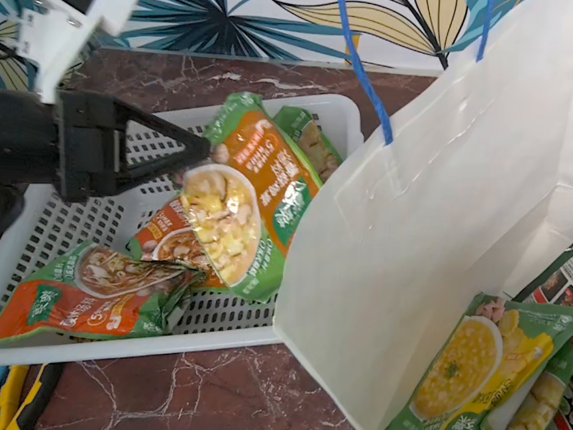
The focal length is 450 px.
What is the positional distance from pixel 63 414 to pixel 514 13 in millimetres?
538

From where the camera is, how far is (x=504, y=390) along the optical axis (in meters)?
0.284

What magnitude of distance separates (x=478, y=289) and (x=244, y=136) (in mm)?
247

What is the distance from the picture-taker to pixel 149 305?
0.471m

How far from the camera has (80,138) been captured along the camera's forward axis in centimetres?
33.5

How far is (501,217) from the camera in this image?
14.18 inches

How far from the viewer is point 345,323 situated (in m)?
0.252

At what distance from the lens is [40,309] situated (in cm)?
47.2

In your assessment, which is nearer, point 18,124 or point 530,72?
point 530,72

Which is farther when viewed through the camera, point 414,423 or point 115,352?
point 115,352

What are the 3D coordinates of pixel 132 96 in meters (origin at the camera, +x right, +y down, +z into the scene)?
(-0.224, -0.172, 0.809)

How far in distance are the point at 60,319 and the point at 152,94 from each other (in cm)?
42.9

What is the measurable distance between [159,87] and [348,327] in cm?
64.3

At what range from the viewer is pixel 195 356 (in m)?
0.510

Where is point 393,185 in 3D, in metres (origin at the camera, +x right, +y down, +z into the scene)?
(0.060, -0.016, 0.244)

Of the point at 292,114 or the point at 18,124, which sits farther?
the point at 292,114

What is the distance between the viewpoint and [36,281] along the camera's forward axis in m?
0.503
